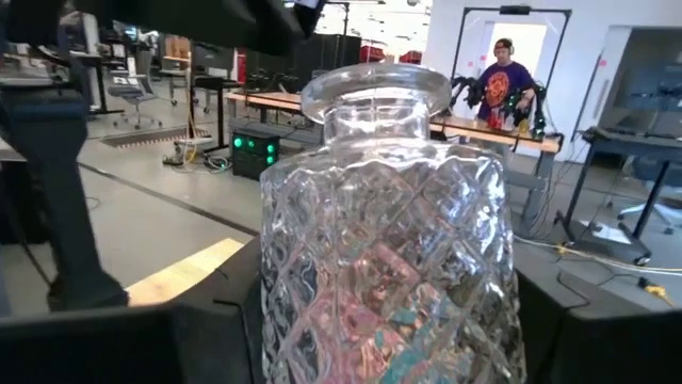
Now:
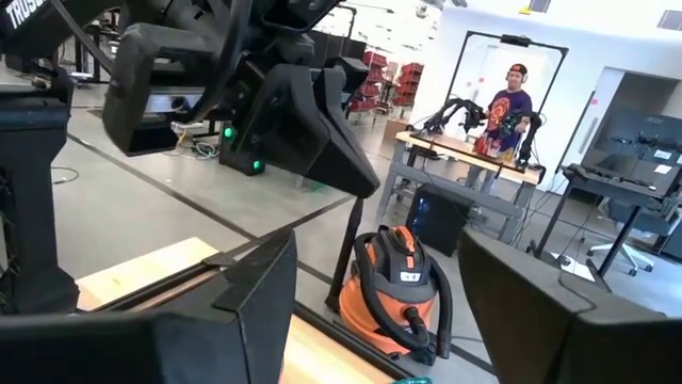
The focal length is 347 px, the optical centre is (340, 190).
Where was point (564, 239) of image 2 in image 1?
[591, 206]
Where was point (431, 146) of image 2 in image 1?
[442, 128]
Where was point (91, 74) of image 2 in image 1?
[98, 105]
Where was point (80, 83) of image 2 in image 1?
[89, 115]
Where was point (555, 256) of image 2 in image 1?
[586, 224]
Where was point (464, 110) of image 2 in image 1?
[468, 88]
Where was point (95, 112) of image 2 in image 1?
[106, 141]
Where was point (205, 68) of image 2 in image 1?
moved
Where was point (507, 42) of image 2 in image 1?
[507, 12]
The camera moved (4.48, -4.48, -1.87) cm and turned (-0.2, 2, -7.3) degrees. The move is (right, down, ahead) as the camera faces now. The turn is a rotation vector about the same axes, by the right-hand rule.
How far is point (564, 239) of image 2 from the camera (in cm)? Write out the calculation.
Match in image 1: (591, 206)
Lens distortion: small
Without the rotation = (591, 206) rotated by (0.2, -2, 7.3) degrees = (569, 235)
Disparity in x = 569 - 564 = 5 px, too small to triangulate
Depth ≈ 369.4 cm
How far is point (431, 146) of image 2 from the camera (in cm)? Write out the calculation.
Match in image 1: (442, 128)
Lens distortion: small
Without the rotation = (442, 128) rotated by (0.2, -2, 7.3) degrees = (436, 140)
Disparity in y = 140 - 146 = -6 px, too small to triangulate
Depth ≈ 328.5 cm
